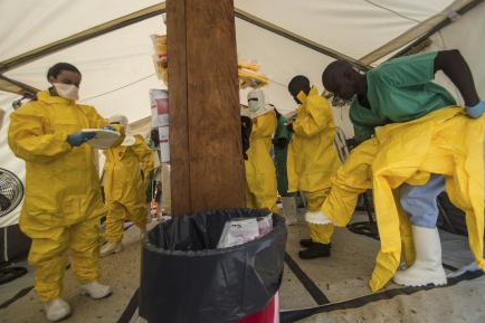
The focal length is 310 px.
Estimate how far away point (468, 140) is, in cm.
163.9
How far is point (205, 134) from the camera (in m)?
1.411
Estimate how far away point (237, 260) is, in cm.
101.7
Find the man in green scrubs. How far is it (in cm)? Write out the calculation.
Location: (407, 104)
Endpoints: (396, 59), (431, 283)
Span in pixels = sqrt((431 - 396)**2 + (283 - 59)**2) = 227 px
Actual span ~ 129.2 cm
Distance from the camera = focal length * actual span / span in pixels = 310 * 129.2 / 227 = 176.4 cm
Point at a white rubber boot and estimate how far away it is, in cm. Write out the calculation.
Location: (424, 260)
Endpoints: (418, 285), (431, 228)
Span in pixels = sqrt((431 - 418)**2 + (285 - 228)**2) = 58 px
Actual span ~ 33.6 cm
Distance from the camera = focal length * actual span / span in pixels = 310 * 33.6 / 58 = 179.6 cm
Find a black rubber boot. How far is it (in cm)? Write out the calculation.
Location: (315, 250)
Endpoints: (300, 255), (330, 248)
Span in pixels = sqrt((330 - 300)**2 + (255 - 248)**2) = 31 px
Actual span ~ 24.4 cm
Distance from the camera = focal length * actual span / span in pixels = 310 * 24.4 / 31 = 244.0 cm
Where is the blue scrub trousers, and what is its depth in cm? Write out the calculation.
Location: (422, 201)
Endpoints: (414, 225), (433, 174)
Span in pixels = sqrt((433 - 414)**2 + (225 - 174)**2) = 54 px
Actual span ~ 30.7 cm
Distance from the camera = focal length * actual span / span in pixels = 310 * 30.7 / 54 = 176.2 cm
